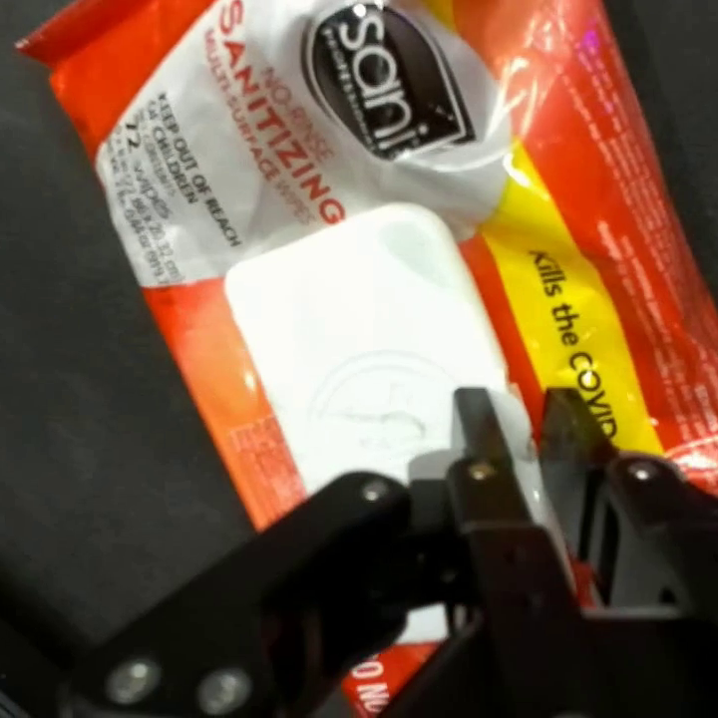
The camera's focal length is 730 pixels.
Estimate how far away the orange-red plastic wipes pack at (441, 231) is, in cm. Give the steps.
Actual span: about 13.8 cm
Edges: (171, 349), (650, 141)
Span in the image = sqrt((650 - 171)^2 + (349 - 141)^2) = 522 px
Distance from the camera = focal length * actual span / span in the image = 730 * 13.8 / 522 = 19.3 cm
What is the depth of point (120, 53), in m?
0.19
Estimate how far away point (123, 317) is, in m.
0.26
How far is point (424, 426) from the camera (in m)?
0.19
